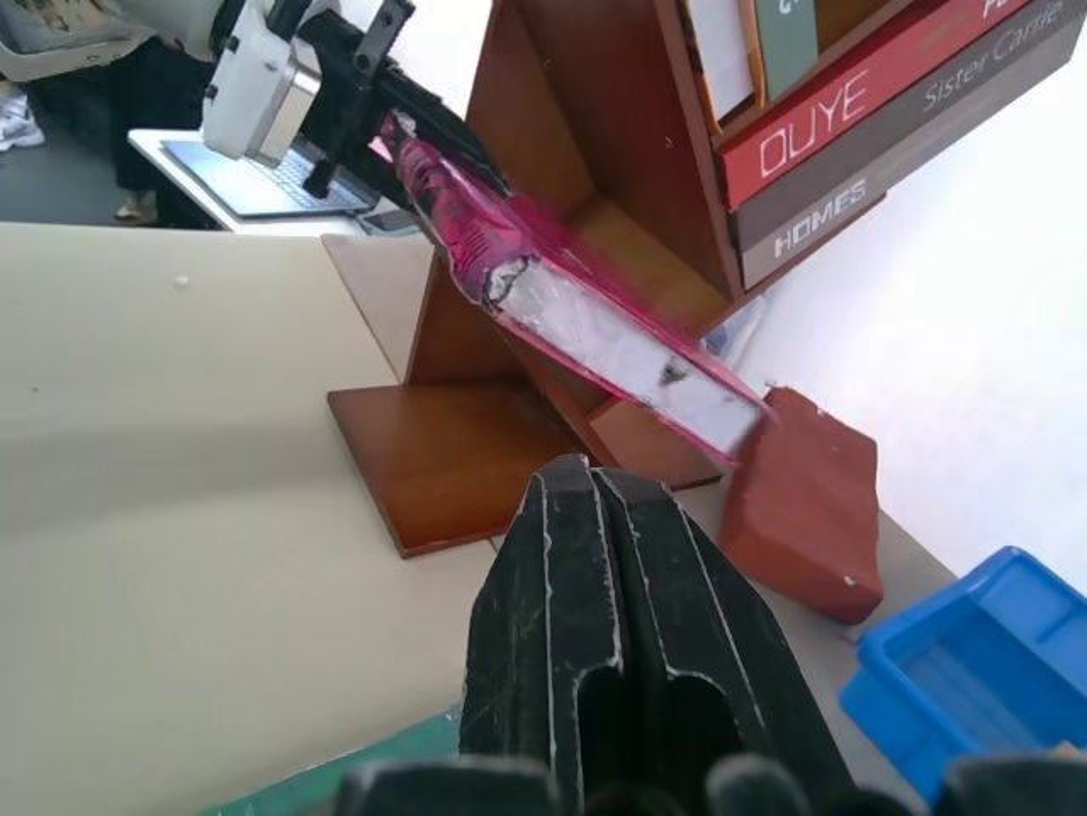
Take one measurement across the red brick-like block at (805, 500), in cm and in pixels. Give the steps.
Actual size ~ 11.9 cm
Opposite edges: (739, 467), (878, 537)
Apparent size = sqrt((878 - 739)**2 + (537 - 467)**2) = 156 px
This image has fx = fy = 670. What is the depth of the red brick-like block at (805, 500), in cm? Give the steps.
Distance = focal length * actual size / apparent size = 670 * 11.9 / 156 = 51.1 cm
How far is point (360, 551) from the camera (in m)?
0.406
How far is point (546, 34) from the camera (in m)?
0.324
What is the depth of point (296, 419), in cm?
47.5
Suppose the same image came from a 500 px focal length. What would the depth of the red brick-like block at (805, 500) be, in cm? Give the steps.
Distance = focal length * actual size / apparent size = 500 * 11.9 / 156 = 38.1 cm
